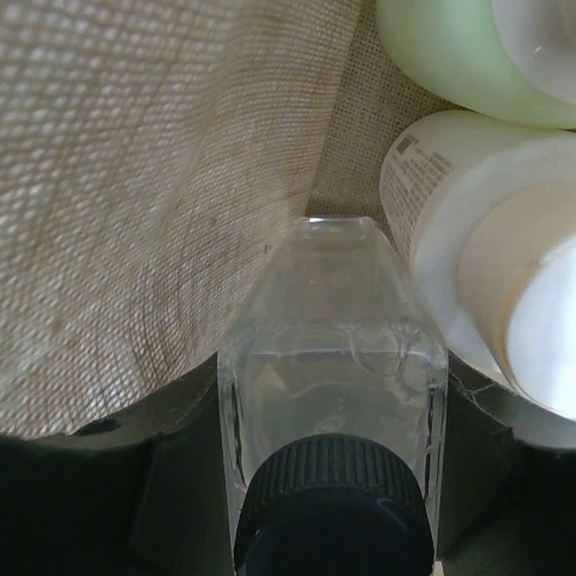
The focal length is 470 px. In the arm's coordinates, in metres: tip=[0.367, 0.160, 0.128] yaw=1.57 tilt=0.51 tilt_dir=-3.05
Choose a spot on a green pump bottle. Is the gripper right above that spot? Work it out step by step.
Green pump bottle: at (473, 61)
Where the gripper would land: (334, 342)
Offset right in the picture ≈ 0.031 m
Offset up in the picture ≈ 0.079 m
Picture right, in the arm's axes = (cos(yaw), sin(yaw)) = (cos(1.57), sin(1.57)) = (0.001, 1.000)
Picture up, in the arm's axes = (-sin(yaw), cos(yaw)) = (-1.000, 0.001)
Move = offset right · picture right + offset up · picture up = 0.031 · (0.001, 1.000) + 0.079 · (-1.000, 0.001) = (-0.079, 0.031) m
New position = tip + move = (0.367, 0.160) + (-0.079, 0.031) = (0.288, 0.191) m
Length of the move = √((-0.079)² + 0.031²) = 0.085 m
Lined up (within 0.02 m)? 0.085 ≥ 0.02, so no
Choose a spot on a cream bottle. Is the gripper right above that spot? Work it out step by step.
Cream bottle: at (557, 276)
Where the gripper would land: (334, 342)
Offset right in the picture ≈ 0.046 m
Offset up in the picture ≈ 0.040 m
Picture right, in the arm's axes = (cos(yaw), sin(yaw)) = (cos(1.57), sin(1.57)) = (0.001, 1.000)
Picture up, in the arm's axes = (-sin(yaw), cos(yaw)) = (-1.000, 0.001)
Move = offset right · picture right + offset up · picture up = 0.046 · (0.001, 1.000) + 0.040 · (-1.000, 0.001) = (-0.040, 0.046) m
New position = tip + move = (0.367, 0.160) + (-0.040, 0.046) = (0.327, 0.206) m
Length of the move = √((-0.040)² + 0.046²) = 0.061 m
Lined up (within 0.02 m)? 0.061 ≥ 0.02, so no
